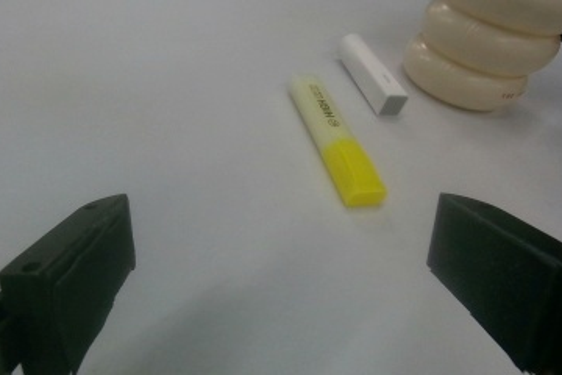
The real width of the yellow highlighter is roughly 2.2 centimetres.
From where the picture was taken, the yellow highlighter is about 18.1 centimetres away.
